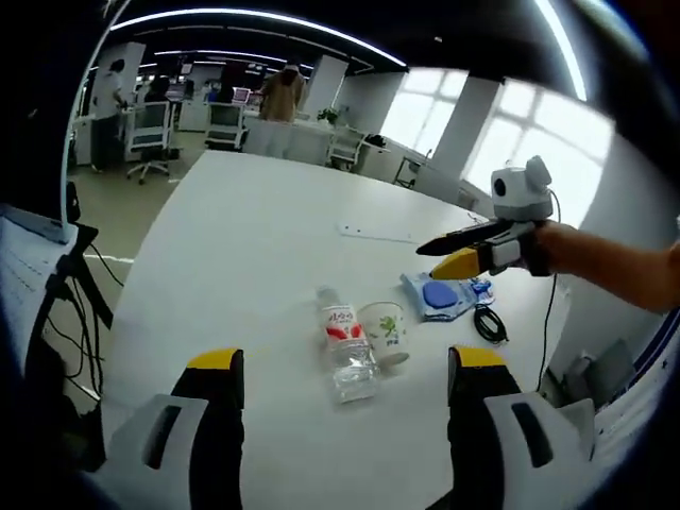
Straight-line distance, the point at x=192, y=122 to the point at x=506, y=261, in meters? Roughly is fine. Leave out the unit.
5.74

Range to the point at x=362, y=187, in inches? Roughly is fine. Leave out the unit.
38

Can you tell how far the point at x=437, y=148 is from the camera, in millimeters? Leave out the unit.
2995

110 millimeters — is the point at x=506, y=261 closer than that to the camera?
no

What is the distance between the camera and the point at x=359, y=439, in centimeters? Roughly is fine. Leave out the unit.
19

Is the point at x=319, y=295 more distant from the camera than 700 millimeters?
no

